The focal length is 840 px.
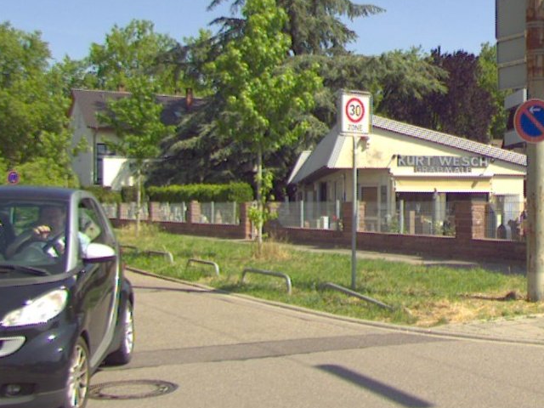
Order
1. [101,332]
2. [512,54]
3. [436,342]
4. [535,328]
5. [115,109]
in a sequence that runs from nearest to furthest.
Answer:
[101,332] < [436,342] < [535,328] < [512,54] < [115,109]

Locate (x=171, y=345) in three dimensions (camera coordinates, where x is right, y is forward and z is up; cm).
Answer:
(-95, 864, -135)

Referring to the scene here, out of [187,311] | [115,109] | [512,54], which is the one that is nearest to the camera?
[187,311]

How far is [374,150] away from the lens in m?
28.3

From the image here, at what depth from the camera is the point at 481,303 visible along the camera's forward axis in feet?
35.9

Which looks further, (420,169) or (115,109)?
(115,109)

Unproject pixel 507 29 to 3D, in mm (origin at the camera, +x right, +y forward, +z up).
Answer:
(3539, 12337, 2542)

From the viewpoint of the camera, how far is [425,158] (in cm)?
2829

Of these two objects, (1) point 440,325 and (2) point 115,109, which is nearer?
(1) point 440,325

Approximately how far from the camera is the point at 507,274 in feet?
52.0

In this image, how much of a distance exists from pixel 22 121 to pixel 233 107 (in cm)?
6809

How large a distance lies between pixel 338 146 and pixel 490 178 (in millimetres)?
5317

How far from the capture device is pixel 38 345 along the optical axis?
228 inches

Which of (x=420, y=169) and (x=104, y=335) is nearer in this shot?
(x=104, y=335)

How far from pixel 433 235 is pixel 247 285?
8168mm

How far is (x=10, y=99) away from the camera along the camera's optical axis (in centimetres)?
8220

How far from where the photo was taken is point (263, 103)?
19.6m

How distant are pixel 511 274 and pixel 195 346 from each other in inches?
304

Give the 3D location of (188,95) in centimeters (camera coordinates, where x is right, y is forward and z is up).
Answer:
(-725, 7905, 949)

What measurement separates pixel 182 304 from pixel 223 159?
52.8 meters

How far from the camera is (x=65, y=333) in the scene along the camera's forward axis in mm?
5708

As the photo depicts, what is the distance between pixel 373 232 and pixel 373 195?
5.80 m

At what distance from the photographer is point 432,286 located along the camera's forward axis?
42.9 ft
